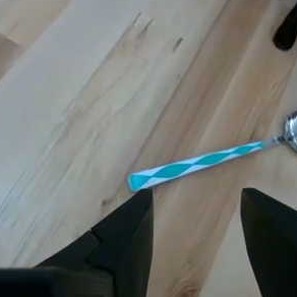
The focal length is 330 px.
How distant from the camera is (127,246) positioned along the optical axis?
0.067 m

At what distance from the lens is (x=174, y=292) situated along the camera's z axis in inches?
7.84

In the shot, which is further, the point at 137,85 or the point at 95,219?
the point at 137,85

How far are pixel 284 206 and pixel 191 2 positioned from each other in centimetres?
22.5

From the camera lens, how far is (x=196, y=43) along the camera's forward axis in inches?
10.10

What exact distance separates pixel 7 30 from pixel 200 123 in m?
0.144

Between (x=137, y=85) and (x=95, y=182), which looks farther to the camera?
(x=137, y=85)

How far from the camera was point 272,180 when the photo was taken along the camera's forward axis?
23.7 centimetres

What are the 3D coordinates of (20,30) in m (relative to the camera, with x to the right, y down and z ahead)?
(-0.085, -0.079, 0.225)

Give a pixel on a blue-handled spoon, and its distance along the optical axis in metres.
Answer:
(231, 154), 0.231 metres

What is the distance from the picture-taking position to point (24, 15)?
0.750 ft

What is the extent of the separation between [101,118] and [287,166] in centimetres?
14.2

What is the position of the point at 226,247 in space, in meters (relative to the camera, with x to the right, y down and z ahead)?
(0.051, 0.065, 0.214)

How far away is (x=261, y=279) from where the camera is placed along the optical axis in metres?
0.088

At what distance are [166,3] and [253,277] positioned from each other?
21.3 centimetres

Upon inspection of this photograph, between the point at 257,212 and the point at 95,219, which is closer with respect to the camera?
the point at 257,212

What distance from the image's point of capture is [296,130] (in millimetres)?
248

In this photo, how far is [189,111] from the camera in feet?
0.779
